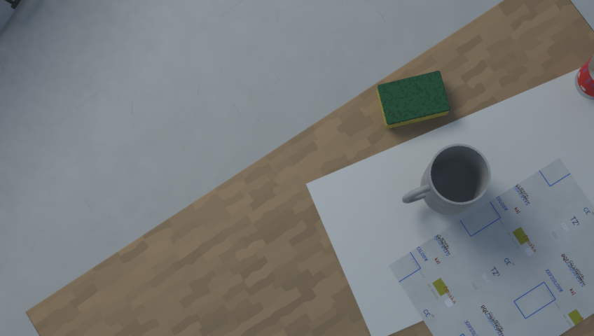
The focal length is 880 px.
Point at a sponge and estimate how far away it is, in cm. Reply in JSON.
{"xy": [412, 99], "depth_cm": 127.7}
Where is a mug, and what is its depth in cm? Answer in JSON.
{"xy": [452, 180], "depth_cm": 127.8}
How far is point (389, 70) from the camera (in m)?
2.008
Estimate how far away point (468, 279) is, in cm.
125.6
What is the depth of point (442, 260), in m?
1.262
